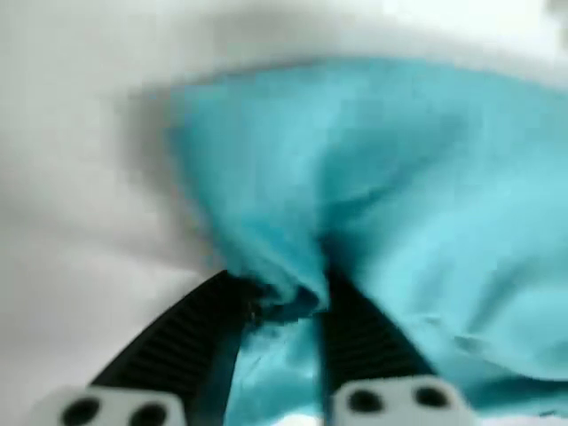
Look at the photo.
Operator: depth from camera for pixel 192,329
Robot: Roughly 9.7 centimetres.
Operator: depth from camera for pixel 365,404
Robot: Roughly 7.6 centimetres.
Operator: depth from camera for pixel 335,370
Robot: Roughly 8.5 centimetres.
